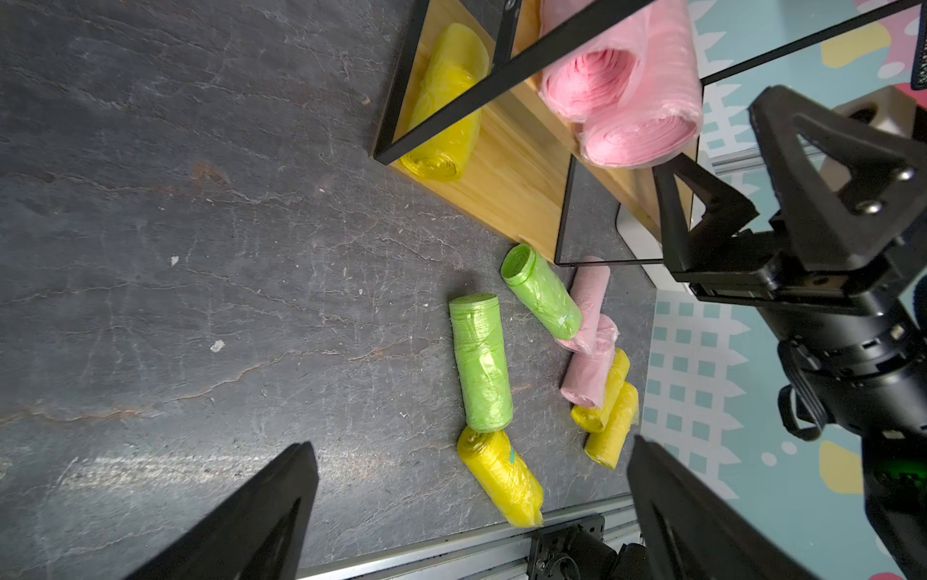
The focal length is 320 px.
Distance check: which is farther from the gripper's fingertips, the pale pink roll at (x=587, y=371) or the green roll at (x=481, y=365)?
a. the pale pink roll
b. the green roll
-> a
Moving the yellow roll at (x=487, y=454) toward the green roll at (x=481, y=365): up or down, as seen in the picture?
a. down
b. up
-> b
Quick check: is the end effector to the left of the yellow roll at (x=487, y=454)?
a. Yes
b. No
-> a
